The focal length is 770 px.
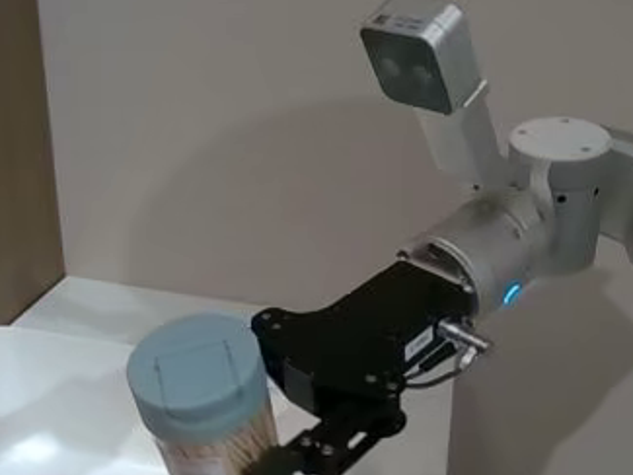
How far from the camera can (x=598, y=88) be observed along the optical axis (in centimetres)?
78.8

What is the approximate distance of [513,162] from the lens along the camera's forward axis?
0.434 m

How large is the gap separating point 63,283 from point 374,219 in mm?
396

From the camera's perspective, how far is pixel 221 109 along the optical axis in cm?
87.1

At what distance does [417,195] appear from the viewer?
0.863m

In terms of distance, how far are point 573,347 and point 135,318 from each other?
1.709 feet

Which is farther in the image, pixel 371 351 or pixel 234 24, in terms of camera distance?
pixel 234 24

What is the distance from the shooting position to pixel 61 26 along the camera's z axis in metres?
0.876

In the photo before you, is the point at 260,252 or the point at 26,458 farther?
the point at 260,252

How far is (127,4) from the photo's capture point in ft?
2.802

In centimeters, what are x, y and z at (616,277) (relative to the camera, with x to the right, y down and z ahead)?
(34.2, 4.5, 85.9)

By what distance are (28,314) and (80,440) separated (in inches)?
10.90

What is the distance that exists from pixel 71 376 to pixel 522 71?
52.9cm

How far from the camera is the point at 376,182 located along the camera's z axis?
2.842 ft

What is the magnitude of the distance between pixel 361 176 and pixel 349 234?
0.071m

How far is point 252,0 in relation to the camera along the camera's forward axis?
82.3 cm

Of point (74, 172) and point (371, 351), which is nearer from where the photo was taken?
point (371, 351)

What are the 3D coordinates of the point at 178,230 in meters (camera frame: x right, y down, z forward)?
(-0.164, -0.007, 0.930)

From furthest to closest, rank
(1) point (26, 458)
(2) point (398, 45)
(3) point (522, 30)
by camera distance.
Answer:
(3) point (522, 30) > (1) point (26, 458) > (2) point (398, 45)

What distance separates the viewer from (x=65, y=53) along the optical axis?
885 mm

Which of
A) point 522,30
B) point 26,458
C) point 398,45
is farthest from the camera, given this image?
point 522,30

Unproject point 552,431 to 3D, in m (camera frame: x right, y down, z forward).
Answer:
(0.302, 0.248, 0.951)

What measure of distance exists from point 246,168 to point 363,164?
134 millimetres
